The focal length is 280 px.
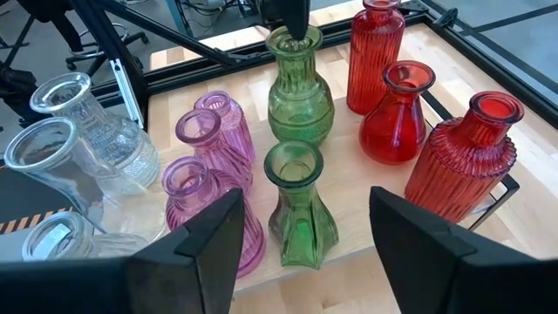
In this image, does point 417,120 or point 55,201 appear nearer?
point 417,120

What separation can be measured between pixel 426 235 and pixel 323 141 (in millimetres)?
280

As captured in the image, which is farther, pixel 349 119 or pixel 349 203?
pixel 349 119

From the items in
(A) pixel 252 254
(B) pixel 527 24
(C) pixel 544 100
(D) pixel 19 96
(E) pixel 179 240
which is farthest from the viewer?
(B) pixel 527 24

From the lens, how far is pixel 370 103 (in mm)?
344

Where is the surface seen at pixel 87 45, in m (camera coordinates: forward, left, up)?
(2.363, 1.601, 0.923)

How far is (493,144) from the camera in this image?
193 millimetres

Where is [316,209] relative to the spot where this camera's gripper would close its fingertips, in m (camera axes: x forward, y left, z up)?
(0.108, -0.019, -0.023)

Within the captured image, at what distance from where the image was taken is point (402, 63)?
255mm

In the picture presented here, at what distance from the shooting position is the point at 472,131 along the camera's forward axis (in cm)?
19.6

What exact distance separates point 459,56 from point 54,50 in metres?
3.339

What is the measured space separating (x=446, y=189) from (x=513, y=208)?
293 millimetres

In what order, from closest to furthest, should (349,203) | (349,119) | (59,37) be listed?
1. (349,203)
2. (349,119)
3. (59,37)

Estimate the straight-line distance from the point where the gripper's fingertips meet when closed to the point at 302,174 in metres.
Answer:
0.072

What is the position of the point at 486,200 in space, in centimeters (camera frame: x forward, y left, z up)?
(27.2, -20.2, -4.4)

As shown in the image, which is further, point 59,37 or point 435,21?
point 59,37

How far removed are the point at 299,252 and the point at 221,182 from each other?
9.4cm

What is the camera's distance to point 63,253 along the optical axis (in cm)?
18.0

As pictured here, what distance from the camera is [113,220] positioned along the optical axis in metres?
0.289

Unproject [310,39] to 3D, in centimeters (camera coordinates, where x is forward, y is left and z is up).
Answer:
(25.5, -3.0, 10.4)

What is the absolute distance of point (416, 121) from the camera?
10.72 inches

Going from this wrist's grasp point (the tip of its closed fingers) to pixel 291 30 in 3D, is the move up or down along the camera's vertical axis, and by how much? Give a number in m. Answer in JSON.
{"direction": "up", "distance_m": 0.133}

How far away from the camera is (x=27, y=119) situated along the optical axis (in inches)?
25.04

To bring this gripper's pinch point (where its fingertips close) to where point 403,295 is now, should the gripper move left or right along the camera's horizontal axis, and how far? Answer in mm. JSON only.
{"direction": "right", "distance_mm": 26}

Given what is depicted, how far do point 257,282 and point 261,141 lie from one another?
16.8 centimetres

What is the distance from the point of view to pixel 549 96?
19.93 inches

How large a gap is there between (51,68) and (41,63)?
0.184 meters
